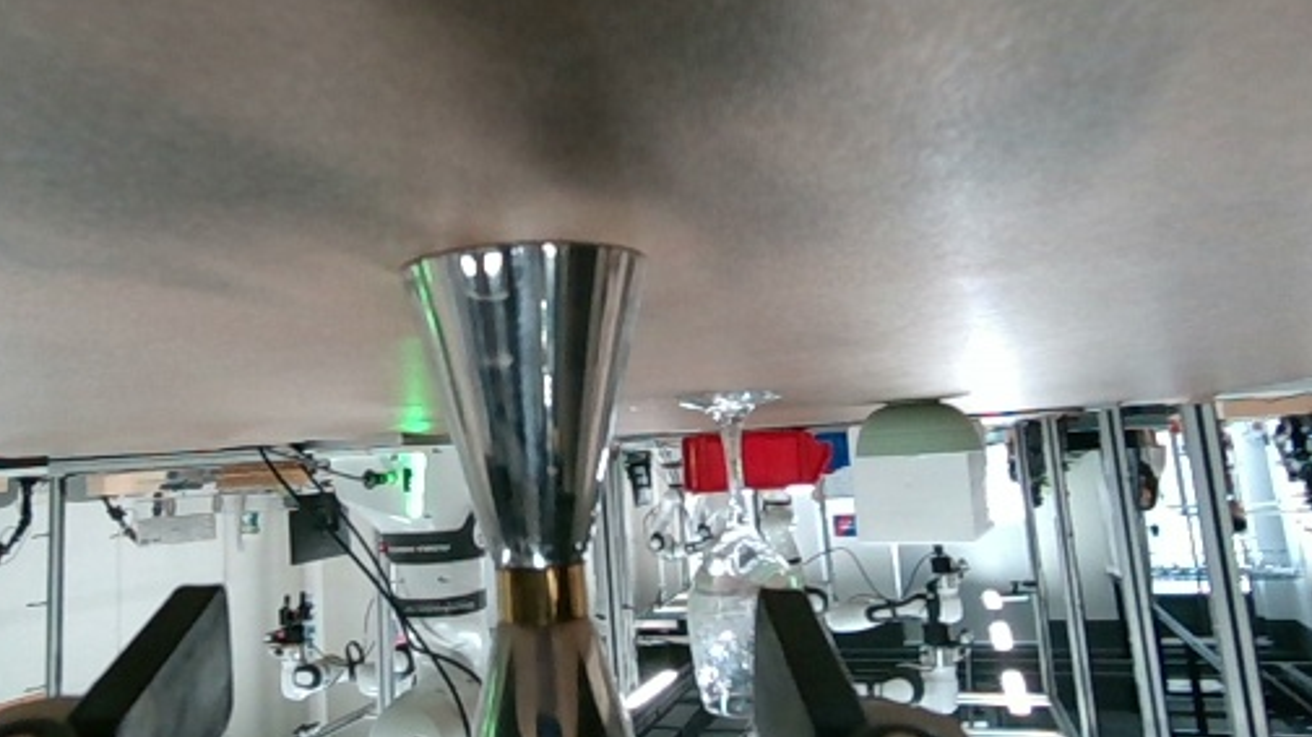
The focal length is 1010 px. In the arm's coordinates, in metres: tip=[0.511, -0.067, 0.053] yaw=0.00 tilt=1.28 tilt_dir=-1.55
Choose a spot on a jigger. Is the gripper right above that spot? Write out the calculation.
Jigger: at (524, 397)
Where the gripper would land: (487, 598)
Gap right in the picture ≈ 0.008 m
Gap up in the picture ≈ 0.014 m
Picture right, in the arm's axes = (cos(yaw), sin(yaw)) = (cos(0.00), sin(0.00)) = (1.000, 0.000)
Picture up, in the arm's axes = (-sin(yaw), cos(yaw)) = (0.000, 1.000)
Move = gap right × picture right + gap up × picture up = 0.008 × (1.000, 0.000) + 0.014 × (0.000, 1.000) = (0.008, 0.014) m
Goal = tip + move = (0.511, -0.067) + (0.008, 0.014) = (0.519, -0.053) m
Distance to move = √(0.008² + 0.014²) = 0.016 m
Lined up (within 0.02 m)? 0.016 < 0.02, so yes
